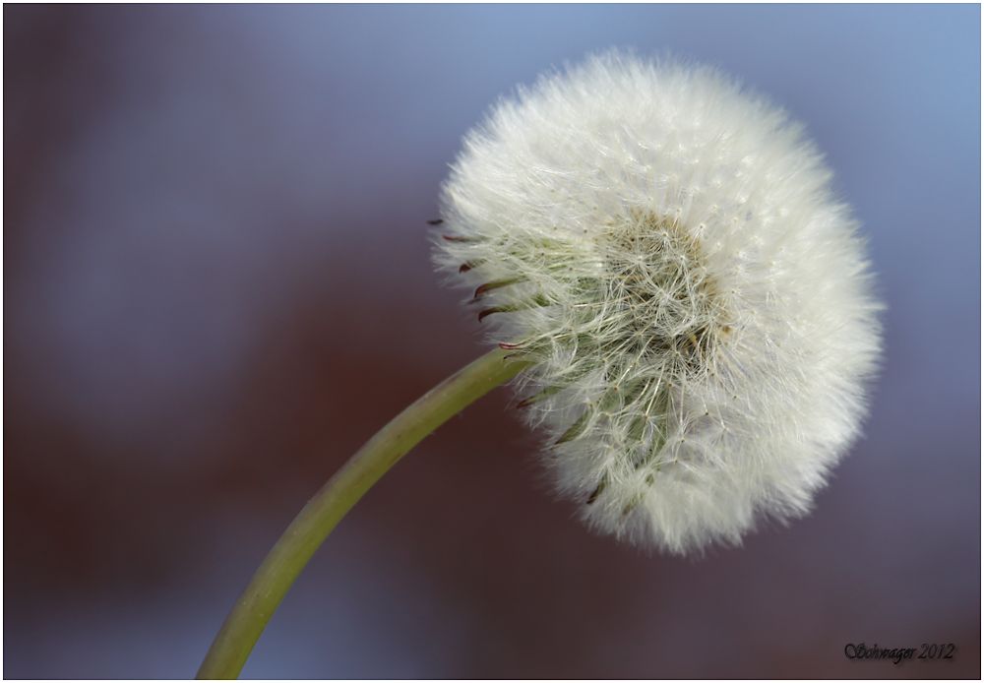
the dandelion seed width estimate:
0.041 m.
